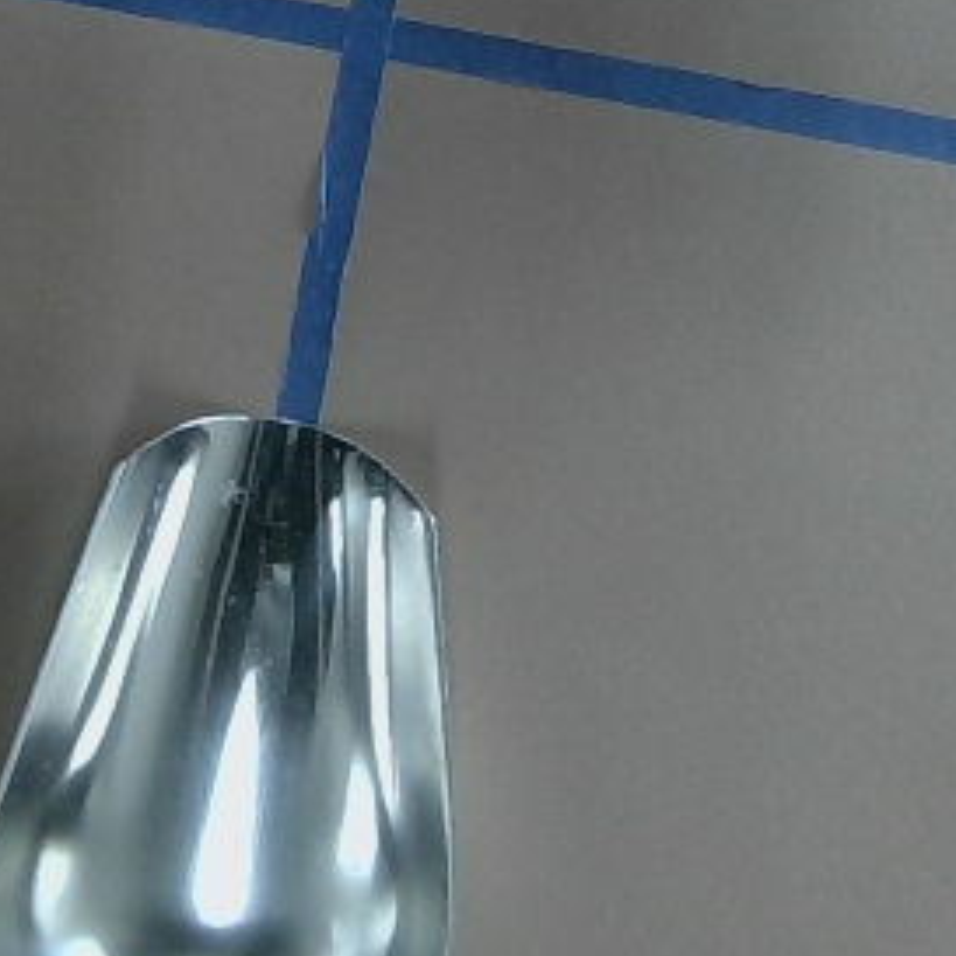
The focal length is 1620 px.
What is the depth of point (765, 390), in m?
0.369
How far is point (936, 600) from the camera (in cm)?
36.9
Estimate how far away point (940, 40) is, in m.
0.371
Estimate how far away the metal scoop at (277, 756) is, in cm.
34.3
